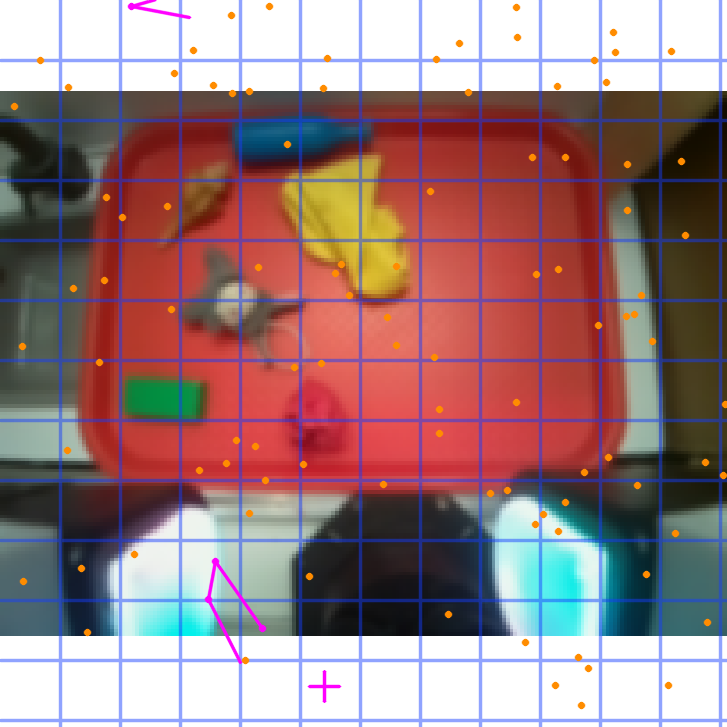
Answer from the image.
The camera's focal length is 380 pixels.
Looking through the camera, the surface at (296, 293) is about 0.309 meters away.
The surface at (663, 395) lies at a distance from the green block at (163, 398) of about 0.427 meters.
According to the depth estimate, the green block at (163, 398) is 0.292 meters from the camera.
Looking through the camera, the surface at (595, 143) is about 0.331 meters away.
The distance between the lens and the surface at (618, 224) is 0.337 meters.
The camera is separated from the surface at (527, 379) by 0.315 meters.
